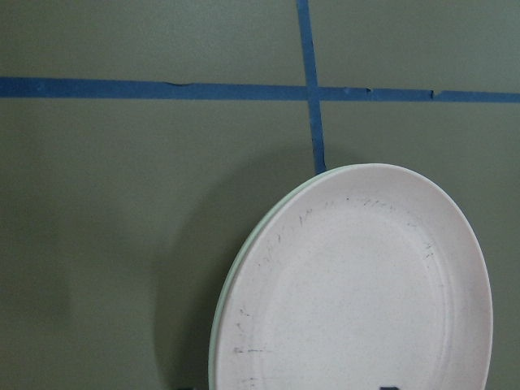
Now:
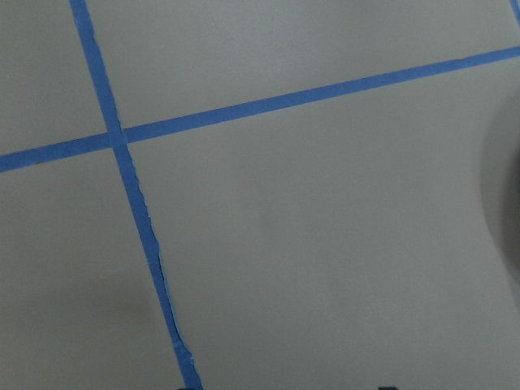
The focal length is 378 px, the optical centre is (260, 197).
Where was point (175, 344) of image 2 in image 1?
out of view
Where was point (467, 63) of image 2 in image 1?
[177, 93]
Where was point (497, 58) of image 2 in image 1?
[238, 96]
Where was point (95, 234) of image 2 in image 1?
out of view
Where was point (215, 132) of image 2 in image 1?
out of view
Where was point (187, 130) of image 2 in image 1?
out of view
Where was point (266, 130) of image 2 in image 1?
out of view
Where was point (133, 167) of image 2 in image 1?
out of view
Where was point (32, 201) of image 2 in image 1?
out of view
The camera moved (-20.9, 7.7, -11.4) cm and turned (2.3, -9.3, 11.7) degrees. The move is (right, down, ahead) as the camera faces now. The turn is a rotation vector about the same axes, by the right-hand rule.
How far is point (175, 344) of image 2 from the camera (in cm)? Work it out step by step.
Match in image 1: out of view, so can't triangulate
Depth ≈ 24.0 cm
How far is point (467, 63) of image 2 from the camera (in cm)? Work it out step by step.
Match in image 1: (177, 93)
Lens distortion: small
With the camera's turn undone = (177, 93) rotated by (-2.3, 9.3, -11.7) degrees = (223, 124)
Shift in x = 223 - 467 = -244 px
Pixels from centre = 223 - 260 = -37 px
Depth = (focal length · move right - pixels from centre · move ahead) / shift = (378 · (-20.9) - (-37) · (-11.4)) / (-244) = (-7900.2 - 421.8) / (-244) = -8322 / (-244) = 34.1 cm
